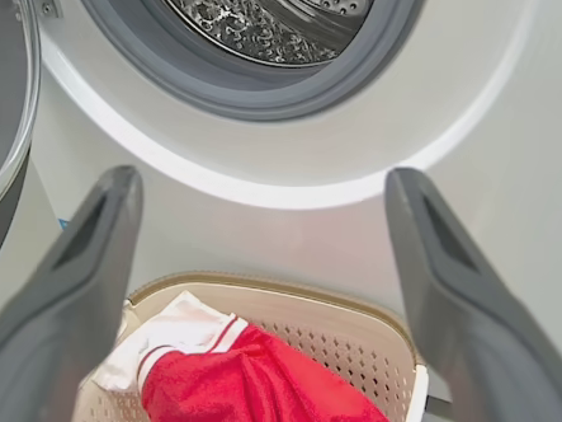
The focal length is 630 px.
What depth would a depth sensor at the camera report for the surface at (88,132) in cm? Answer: It's about 61.6 centimetres away.
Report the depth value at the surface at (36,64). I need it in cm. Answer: 43.1 centimetres from the camera.
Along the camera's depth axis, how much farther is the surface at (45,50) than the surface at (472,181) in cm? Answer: Depth difference is 12.7 centimetres.
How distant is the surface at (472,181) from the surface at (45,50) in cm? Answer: 40.5 centimetres or so.
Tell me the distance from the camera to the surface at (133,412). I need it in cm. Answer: It's about 59.4 centimetres away.
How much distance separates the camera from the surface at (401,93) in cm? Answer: 45.3 centimetres or so.
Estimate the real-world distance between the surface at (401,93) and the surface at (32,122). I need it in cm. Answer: Just about 26.4 centimetres.
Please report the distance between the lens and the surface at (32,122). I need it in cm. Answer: Around 42.2 centimetres.
